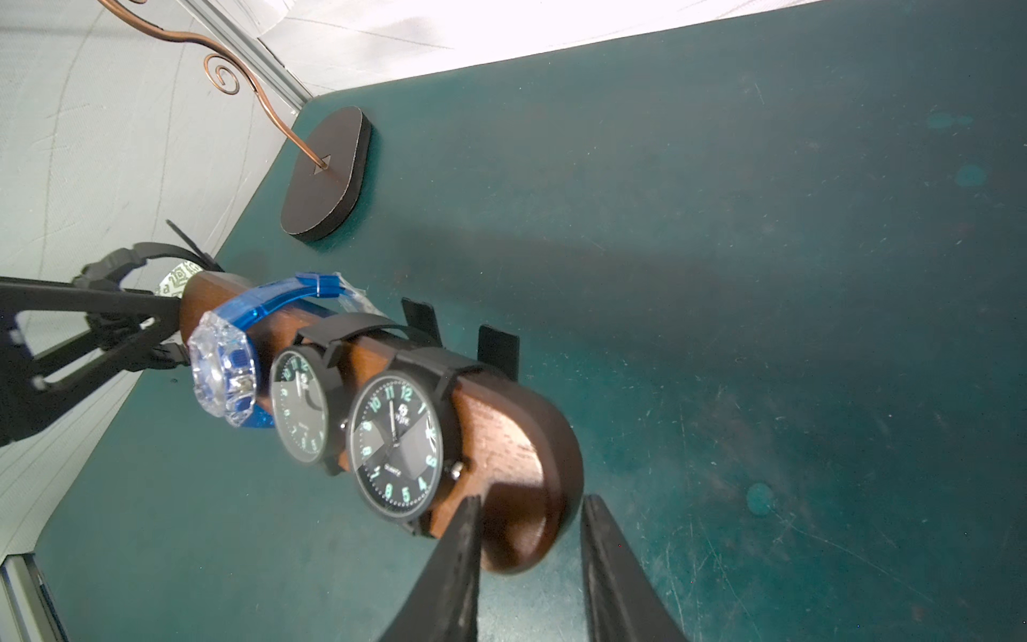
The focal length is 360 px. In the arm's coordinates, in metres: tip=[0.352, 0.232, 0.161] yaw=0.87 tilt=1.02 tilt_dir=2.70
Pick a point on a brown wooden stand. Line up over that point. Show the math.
Brown wooden stand: pixel (522, 456)
Where the gripper would land: (527, 517)
Error right in the picture ≈ 0.002 m
Error up in the picture ≈ 0.013 m
Picture right, in the arm's axes = (cos(yaw), sin(yaw)) = (cos(0.87), sin(0.87)) = (0.645, 0.764)
Picture up, in the arm's axes = (-sin(yaw), cos(yaw)) = (-0.764, 0.645)
Move = error right * picture right + error up * picture up = 0.002 * (0.645, 0.764) + 0.013 * (-0.764, 0.645) = (-0.009, 0.010) m
New position = tip + move = (0.352, 0.232) + (-0.009, 0.010) = (0.343, 0.242) m
Length of the move = sqrt((-0.009)^2 + 0.010^2) = 0.013 m
Lined up before the move (within 0.02 m)? 0.013 < 0.02, so yes
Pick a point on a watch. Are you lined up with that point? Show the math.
Watch: pixel (222, 353)
Where the gripper would land: (527, 517)
Error right in the picture ≈ -0.122 m
Error up in the picture ≈ 0.053 m
Picture right, in the arm's axes = (cos(yaw), sin(yaw)) = (cos(0.87), sin(0.87)) = (0.645, 0.764)
Picture up, in the arm's axes = (-sin(yaw), cos(yaw)) = (-0.764, 0.645)
Move = error right * picture right + error up * picture up = -0.122 * (0.645, 0.764) + 0.053 * (-0.764, 0.645) = (-0.119, -0.059) m
New position = tip + move = (0.352, 0.232) + (-0.119, -0.059) = (0.233, 0.173) m
Length of the move = sqrt((-0.119)^2 + (-0.059)^2) = 0.133 m
Lined up (within 0.02 m)? 0.133 >= 0.02, so no
